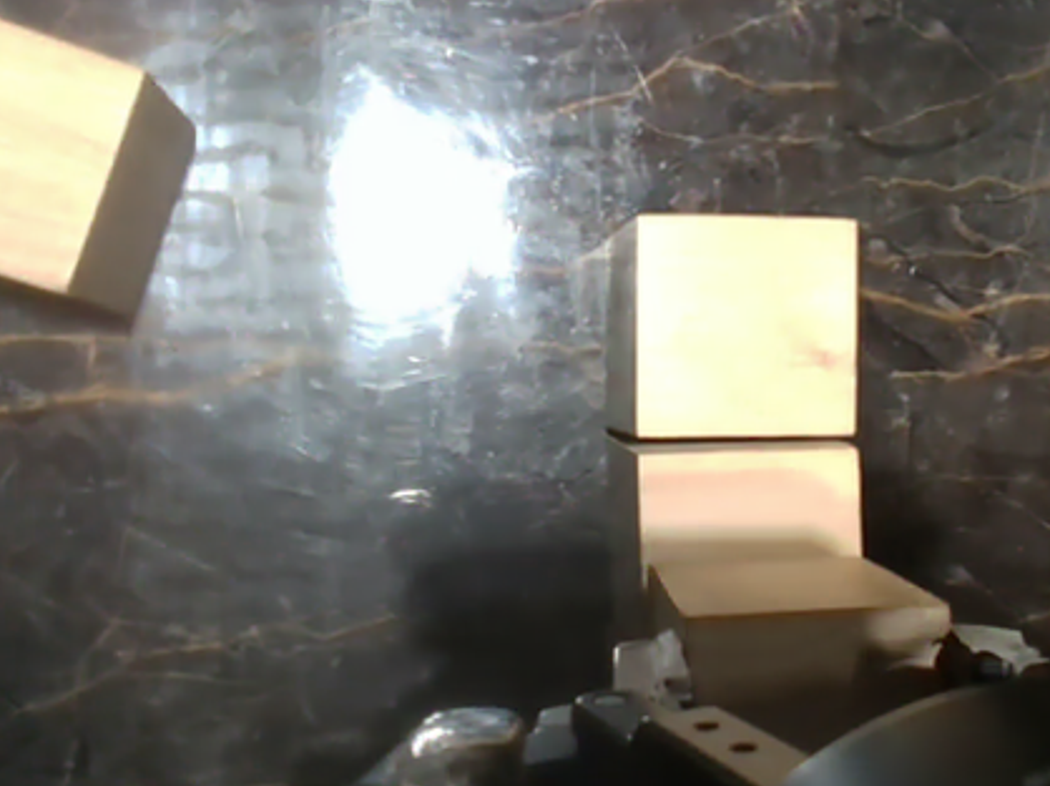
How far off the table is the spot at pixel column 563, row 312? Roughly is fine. 0 mm
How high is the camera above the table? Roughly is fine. 289 mm
